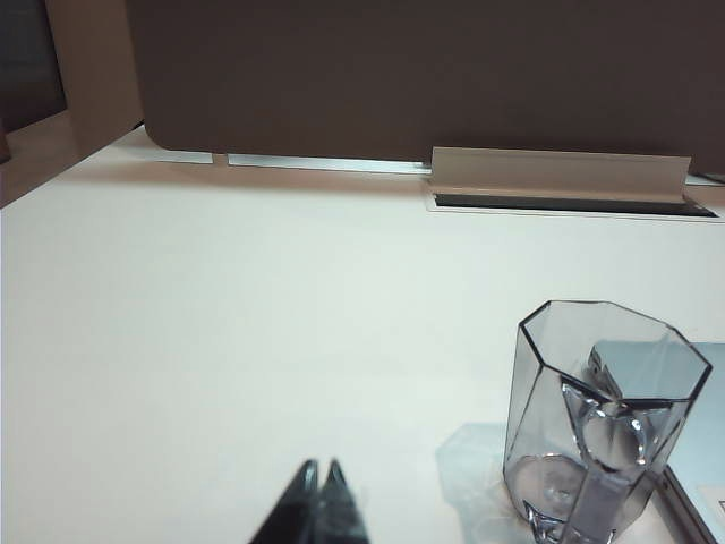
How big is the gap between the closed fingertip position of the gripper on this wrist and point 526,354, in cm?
16.5

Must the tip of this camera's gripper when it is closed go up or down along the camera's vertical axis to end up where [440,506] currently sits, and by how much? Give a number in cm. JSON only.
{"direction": "down", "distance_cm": 8.6}

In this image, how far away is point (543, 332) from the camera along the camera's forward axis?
0.260 metres

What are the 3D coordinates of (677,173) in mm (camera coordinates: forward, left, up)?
(771, -456, 148)

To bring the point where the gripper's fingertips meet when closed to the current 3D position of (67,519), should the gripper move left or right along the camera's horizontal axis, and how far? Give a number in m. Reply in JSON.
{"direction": "left", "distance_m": 0.144}

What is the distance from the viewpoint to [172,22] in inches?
27.27

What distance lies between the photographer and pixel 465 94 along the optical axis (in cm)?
74.3

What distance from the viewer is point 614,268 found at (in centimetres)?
54.3

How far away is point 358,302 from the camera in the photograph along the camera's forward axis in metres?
0.461

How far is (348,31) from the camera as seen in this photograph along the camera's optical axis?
2.286 ft

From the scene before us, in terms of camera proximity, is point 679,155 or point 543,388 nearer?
point 543,388

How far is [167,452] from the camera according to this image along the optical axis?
0.986ft

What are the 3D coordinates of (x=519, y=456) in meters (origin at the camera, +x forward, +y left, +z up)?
(0.260, -0.074, -0.092)

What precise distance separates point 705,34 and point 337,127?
20.45 inches

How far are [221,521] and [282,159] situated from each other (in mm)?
646

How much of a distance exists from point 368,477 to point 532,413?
106mm

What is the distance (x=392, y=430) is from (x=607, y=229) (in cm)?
45.2

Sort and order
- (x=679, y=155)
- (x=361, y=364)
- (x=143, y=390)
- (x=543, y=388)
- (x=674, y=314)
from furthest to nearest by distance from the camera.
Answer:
(x=679, y=155)
(x=674, y=314)
(x=361, y=364)
(x=143, y=390)
(x=543, y=388)

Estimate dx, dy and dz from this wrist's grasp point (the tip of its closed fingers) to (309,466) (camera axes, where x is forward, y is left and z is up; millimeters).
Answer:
(201, 26, -73)

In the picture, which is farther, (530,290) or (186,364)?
(530,290)

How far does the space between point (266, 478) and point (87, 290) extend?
0.276m

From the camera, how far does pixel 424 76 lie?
0.729 meters

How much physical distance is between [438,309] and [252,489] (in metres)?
0.230

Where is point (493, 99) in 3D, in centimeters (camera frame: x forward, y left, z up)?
(74.6, -17.5, 25.2)

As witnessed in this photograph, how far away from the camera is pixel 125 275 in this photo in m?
0.486

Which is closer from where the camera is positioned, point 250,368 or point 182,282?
point 250,368

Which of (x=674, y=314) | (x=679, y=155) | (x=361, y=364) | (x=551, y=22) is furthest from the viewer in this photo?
(x=679, y=155)
